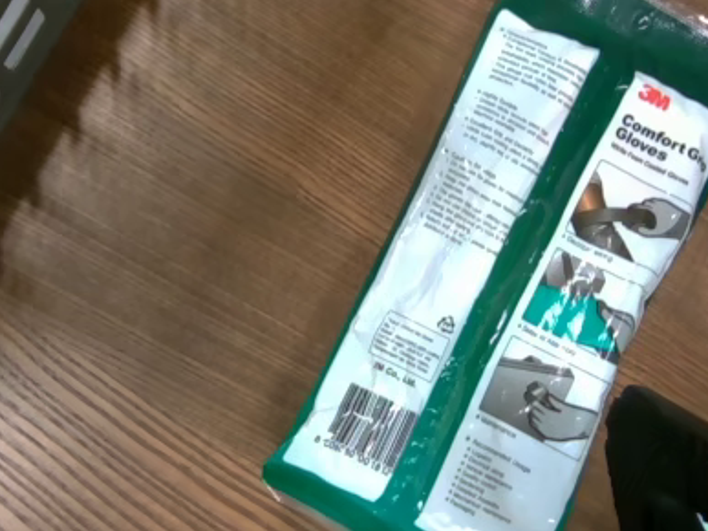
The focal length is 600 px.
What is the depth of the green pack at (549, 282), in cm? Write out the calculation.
Actual size ≈ 12.2 cm
Edge pixels: (403, 208), (637, 326)
Apparent size = √((637 − 403)² + (326 − 208)²) = 262 px
Depth = focal length × actual size / apparent size = 600 × 12.2 / 262 = 27.9 cm
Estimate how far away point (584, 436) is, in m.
0.271
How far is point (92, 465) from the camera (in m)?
0.280
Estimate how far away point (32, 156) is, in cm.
28.7
